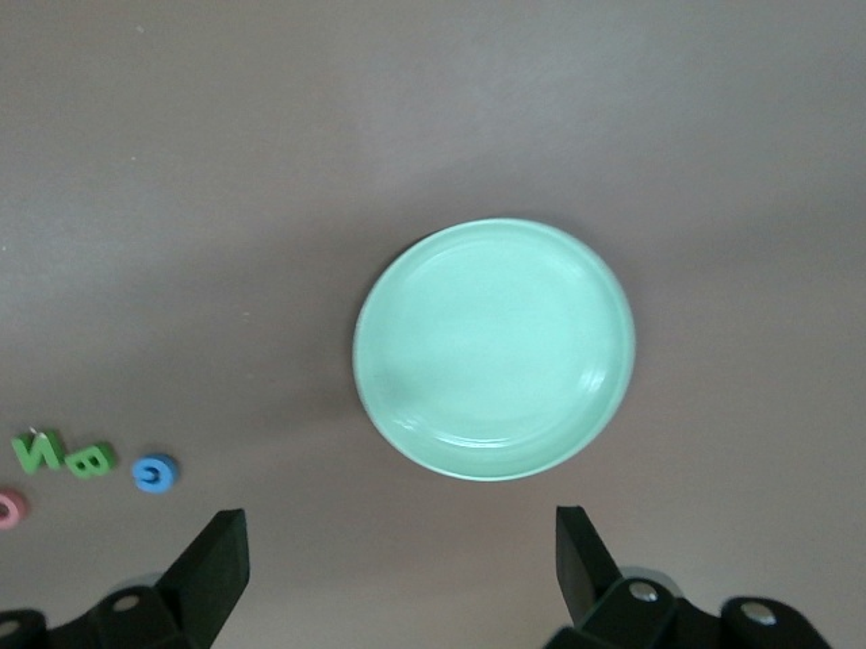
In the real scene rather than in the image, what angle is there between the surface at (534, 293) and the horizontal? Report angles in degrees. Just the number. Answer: 2
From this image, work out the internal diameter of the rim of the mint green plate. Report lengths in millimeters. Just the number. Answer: 190
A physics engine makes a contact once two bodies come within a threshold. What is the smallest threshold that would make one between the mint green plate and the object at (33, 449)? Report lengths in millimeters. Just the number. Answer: 250
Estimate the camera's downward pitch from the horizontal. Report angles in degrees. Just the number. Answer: 74
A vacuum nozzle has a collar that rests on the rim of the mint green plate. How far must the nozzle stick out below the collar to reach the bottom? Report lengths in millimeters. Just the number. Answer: 21
